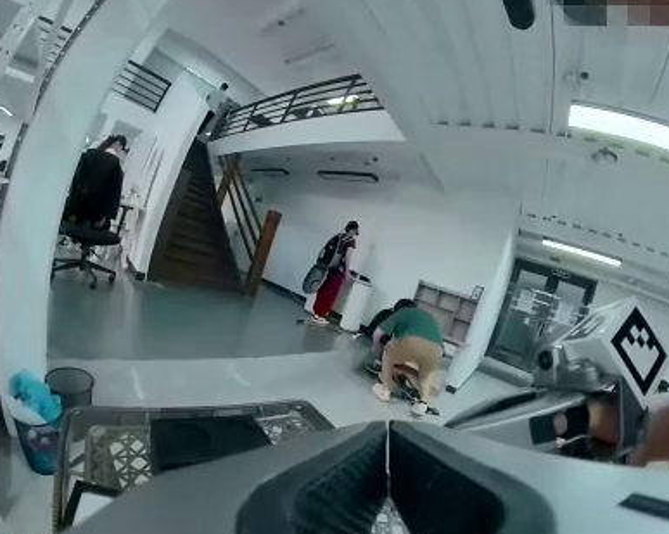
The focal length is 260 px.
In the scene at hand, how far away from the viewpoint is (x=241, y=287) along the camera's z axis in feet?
11.74

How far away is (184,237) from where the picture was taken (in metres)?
3.33

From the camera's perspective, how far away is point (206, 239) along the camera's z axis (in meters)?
3.66

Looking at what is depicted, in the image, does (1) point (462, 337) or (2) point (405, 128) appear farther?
(1) point (462, 337)

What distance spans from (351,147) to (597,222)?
10.755ft

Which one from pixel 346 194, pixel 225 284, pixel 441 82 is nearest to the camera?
pixel 441 82

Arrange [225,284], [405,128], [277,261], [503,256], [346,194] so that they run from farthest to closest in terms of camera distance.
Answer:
[277,261] > [346,194] > [225,284] > [503,256] > [405,128]

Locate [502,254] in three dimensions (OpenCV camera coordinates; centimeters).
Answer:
(200.8, -18.7, 274.6)

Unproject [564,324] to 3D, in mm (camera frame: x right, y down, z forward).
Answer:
(4345, 1020, 3699)

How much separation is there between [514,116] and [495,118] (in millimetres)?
176

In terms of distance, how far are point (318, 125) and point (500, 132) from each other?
7.382 feet

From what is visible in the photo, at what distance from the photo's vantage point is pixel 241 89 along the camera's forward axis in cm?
608.8

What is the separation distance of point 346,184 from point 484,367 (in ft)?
14.34

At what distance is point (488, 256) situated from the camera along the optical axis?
9.323 ft

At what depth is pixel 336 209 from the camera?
4382 millimetres

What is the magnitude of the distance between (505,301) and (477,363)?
1.48 meters

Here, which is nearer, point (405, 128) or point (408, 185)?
point (405, 128)

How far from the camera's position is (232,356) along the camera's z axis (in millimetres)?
1652

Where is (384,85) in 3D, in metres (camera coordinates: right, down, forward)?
(0.343, -1.462, 1.867)

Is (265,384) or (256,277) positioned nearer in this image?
(265,384)

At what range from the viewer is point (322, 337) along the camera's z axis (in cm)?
274.9

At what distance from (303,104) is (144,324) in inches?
151.39

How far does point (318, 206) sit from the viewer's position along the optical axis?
4.61 metres
